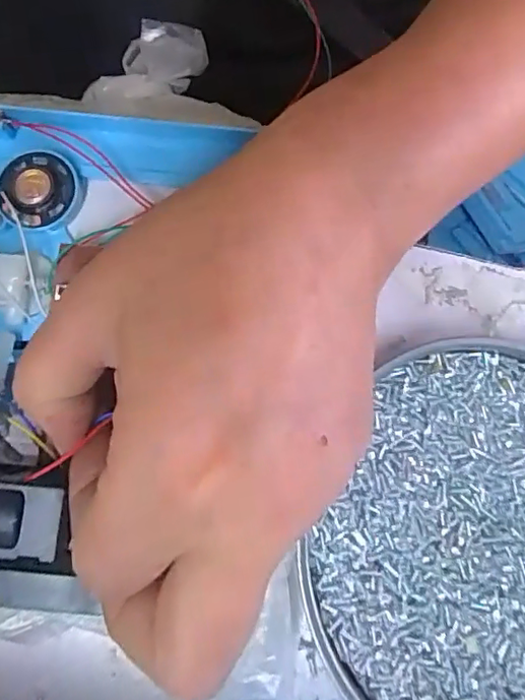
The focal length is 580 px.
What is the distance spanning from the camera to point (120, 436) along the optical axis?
0.139 metres

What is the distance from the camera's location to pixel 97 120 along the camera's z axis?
20.9 cm

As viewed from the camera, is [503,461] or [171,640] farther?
[503,461]

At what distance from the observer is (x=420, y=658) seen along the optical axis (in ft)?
0.776

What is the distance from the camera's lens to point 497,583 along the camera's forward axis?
0.792ft

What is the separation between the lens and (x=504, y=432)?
0.241 meters

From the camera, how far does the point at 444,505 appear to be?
244 mm

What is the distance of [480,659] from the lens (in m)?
0.238

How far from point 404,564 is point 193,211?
6.25 inches

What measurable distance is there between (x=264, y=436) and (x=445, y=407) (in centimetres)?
12.4

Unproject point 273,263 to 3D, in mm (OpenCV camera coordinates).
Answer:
(2, -22, 140)

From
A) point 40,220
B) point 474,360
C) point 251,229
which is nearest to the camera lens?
point 251,229

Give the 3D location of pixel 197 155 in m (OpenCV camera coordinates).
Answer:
(-0.025, -0.075, 0.211)

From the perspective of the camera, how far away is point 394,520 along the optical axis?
9.40 inches

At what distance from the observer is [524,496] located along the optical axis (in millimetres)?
241

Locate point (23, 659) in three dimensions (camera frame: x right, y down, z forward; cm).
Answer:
(-8.7, 10.4, 24.2)

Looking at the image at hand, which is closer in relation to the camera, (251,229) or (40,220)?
(251,229)

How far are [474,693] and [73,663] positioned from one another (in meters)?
0.139

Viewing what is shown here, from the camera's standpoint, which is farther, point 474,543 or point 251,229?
point 474,543

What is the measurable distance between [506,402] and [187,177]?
0.150 meters

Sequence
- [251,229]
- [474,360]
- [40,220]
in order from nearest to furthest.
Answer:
1. [251,229]
2. [40,220]
3. [474,360]

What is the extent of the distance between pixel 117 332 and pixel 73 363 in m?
0.018

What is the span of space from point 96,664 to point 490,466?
160 millimetres
